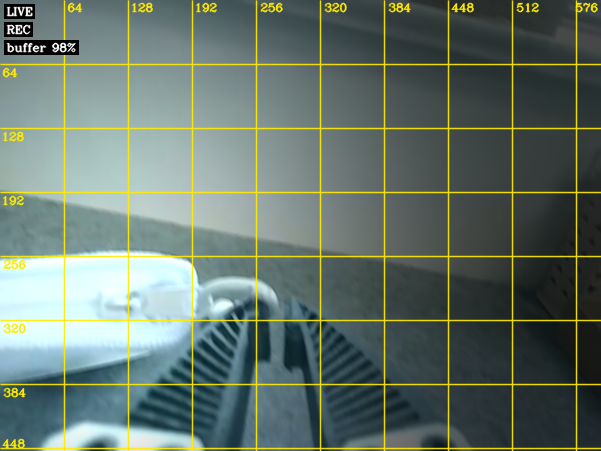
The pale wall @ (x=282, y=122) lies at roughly 17.8 inches from the camera.
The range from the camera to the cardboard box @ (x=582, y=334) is 17.0 inches.
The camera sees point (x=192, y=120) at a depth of 17.8 inches.
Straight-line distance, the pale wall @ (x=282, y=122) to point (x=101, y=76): 7.4 inches.
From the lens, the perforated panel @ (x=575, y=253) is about 19.6 inches away.
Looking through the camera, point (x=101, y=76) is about 17.1 inches away.
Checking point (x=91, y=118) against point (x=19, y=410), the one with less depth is point (x=19, y=410).
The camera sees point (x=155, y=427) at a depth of 3.1 inches.
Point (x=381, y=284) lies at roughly 18.9 inches from the camera.
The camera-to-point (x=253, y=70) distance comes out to 17.0 inches.
